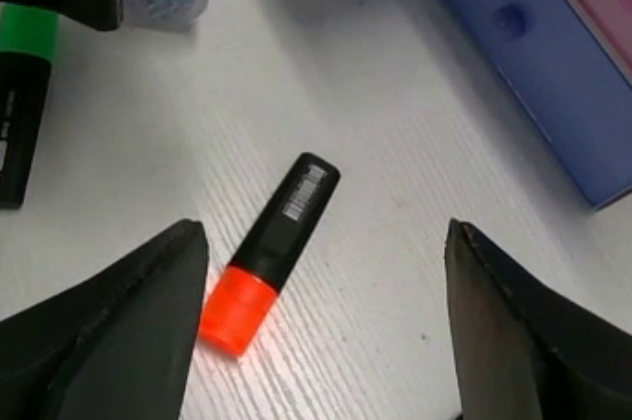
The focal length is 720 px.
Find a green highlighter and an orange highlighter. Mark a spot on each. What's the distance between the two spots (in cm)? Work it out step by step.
Green highlighter: pixel (17, 65), depth ≈ 33.5 cm
Orange highlighter: pixel (241, 299), depth ≈ 31.9 cm
Offset across the image ≈ 15.2 cm
Depth offset = 33.5 − 31.9 = 1.6 cm
Straight-line distance = √(offset across the image² + depth offset²) = √(15.2² + 1.6²) = 15.3 cm
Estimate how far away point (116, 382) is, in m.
0.096
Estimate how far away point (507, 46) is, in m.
0.418
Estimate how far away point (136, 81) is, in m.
0.366
